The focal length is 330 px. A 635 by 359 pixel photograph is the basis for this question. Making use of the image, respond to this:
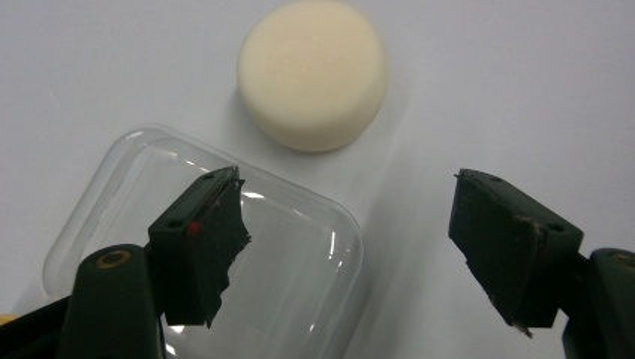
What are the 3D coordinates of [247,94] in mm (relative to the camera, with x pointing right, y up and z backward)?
(-30, 36, -138)

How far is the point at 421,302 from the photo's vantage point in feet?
0.47

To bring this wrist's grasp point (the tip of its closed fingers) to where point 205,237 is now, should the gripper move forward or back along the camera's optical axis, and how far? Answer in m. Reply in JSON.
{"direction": "back", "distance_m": 0.039}

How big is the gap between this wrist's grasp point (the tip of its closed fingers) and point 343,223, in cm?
4.4

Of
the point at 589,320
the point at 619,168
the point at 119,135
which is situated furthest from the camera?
the point at 119,135

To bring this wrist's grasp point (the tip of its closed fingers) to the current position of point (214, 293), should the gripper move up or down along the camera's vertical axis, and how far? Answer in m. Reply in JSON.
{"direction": "down", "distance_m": 0.020}

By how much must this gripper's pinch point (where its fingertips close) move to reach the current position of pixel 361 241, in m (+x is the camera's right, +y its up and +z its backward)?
(0.011, -0.022, -0.039)

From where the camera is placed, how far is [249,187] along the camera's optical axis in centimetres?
16.6

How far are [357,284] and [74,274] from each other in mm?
146

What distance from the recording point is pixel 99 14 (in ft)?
0.67

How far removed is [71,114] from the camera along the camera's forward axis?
0.19m

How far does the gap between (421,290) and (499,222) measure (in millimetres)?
78

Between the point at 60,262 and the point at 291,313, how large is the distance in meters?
0.13

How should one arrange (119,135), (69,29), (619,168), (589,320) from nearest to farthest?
(589,320) < (619,168) < (119,135) < (69,29)

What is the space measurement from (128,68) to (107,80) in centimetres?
1.5

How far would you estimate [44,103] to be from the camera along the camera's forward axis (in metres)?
0.19

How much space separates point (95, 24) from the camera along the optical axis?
203mm

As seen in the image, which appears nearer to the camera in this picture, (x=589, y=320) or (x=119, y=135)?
(x=589, y=320)

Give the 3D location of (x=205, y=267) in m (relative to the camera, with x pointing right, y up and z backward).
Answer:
(-0.026, -0.020, -0.074)

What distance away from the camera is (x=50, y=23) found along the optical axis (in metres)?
0.21

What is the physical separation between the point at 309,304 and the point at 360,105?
0.09 meters

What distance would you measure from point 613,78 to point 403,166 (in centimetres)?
10.8

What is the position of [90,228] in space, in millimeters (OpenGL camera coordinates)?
(-121, -26, -172)

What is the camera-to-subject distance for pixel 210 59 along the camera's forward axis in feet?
0.61

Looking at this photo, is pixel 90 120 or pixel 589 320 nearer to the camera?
pixel 589 320

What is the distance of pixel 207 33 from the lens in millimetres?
190

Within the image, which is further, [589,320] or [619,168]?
[619,168]
